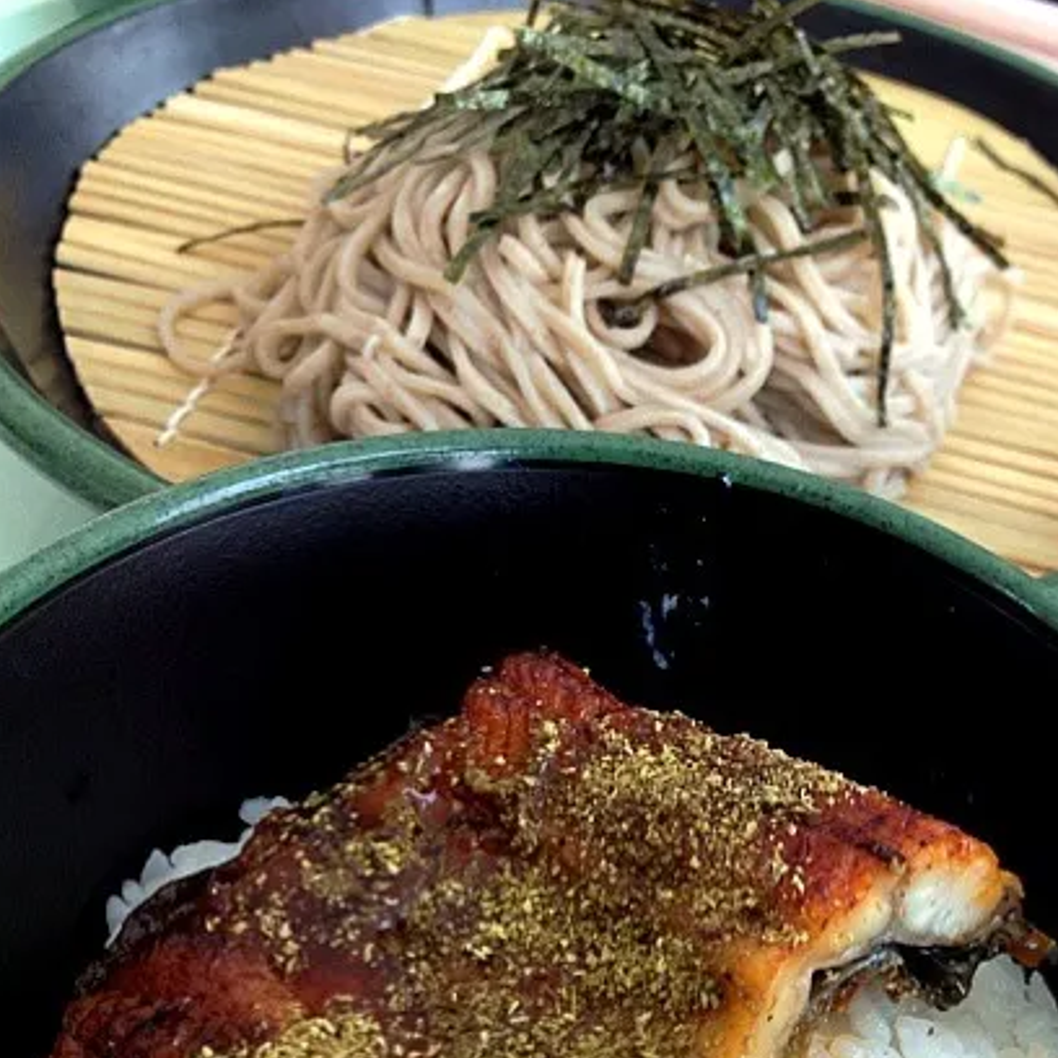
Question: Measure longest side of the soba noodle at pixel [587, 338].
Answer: 0.129 m.

